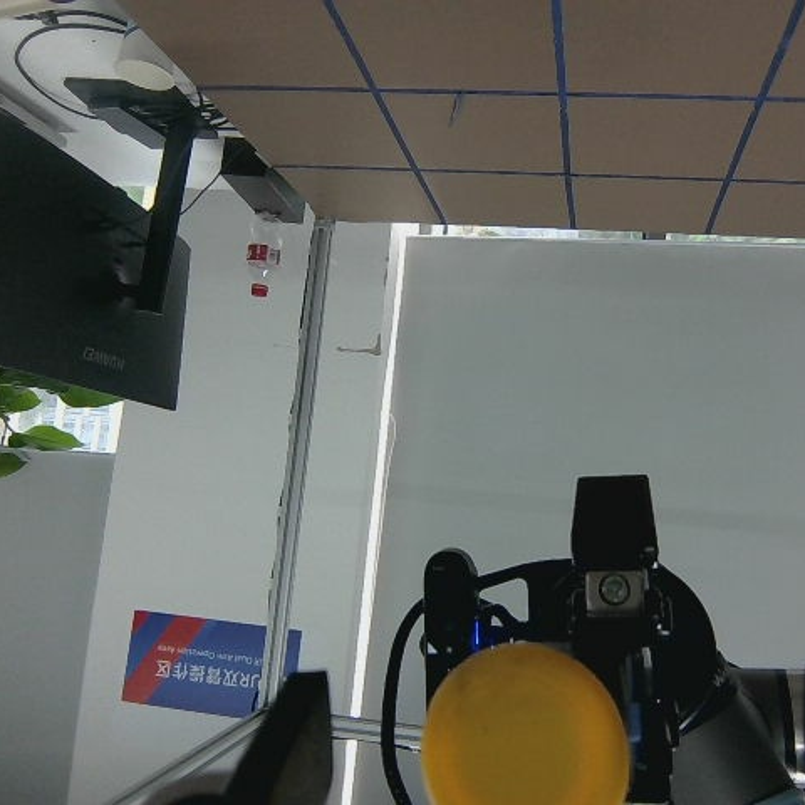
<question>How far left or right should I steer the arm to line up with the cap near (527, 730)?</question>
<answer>Left: 0.7 cm</answer>
